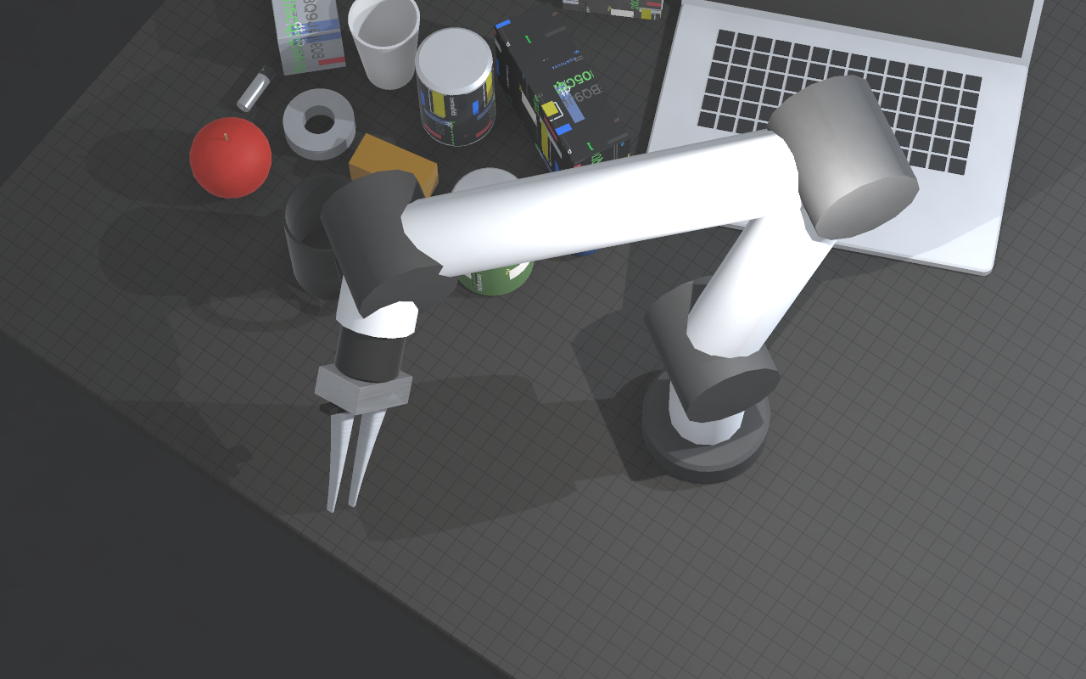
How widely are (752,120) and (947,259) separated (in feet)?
0.777

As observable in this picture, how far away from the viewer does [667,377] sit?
275.2 cm

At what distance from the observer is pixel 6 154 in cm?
390.8

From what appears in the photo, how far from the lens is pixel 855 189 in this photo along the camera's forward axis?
231.1cm

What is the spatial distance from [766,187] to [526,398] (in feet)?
1.629

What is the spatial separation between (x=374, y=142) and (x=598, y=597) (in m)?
0.502

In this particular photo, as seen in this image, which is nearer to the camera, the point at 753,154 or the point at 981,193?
the point at 753,154

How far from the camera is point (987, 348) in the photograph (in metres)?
2.797

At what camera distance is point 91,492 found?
3.704 meters

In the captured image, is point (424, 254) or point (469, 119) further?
point (469, 119)

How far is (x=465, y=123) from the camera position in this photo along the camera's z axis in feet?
9.363

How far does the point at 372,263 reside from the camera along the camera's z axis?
247.5 centimetres

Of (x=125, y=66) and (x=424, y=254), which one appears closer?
(x=424, y=254)

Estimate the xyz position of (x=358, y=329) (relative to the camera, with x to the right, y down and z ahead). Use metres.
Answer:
(-0.157, -0.008, 2.516)

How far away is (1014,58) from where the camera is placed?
2.908 m

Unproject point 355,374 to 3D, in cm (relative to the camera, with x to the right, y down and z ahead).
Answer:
(-16.0, 3.0, 253.6)

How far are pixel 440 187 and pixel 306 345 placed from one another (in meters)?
0.210
